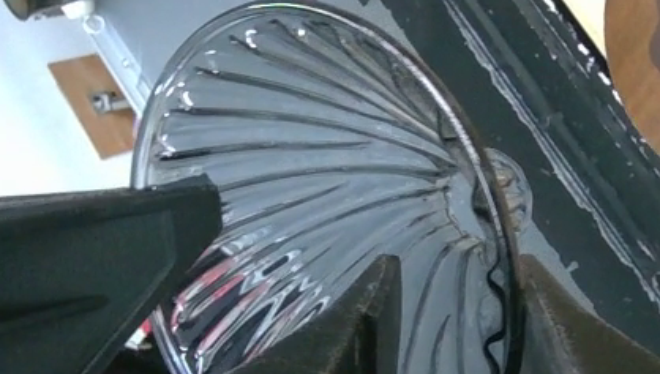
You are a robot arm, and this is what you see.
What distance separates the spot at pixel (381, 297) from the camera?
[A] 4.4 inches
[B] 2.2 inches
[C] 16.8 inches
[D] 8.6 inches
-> [A] 4.4 inches
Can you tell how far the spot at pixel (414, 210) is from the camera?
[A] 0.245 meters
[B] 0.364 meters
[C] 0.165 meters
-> [C] 0.165 meters
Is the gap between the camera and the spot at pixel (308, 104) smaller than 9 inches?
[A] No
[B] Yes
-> [B] Yes
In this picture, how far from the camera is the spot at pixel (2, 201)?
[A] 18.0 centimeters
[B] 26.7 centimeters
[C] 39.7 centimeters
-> [A] 18.0 centimeters
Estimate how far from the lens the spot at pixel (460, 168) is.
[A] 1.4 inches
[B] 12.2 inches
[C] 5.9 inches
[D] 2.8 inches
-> [C] 5.9 inches
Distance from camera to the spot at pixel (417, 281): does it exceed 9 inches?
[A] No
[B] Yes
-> [A] No
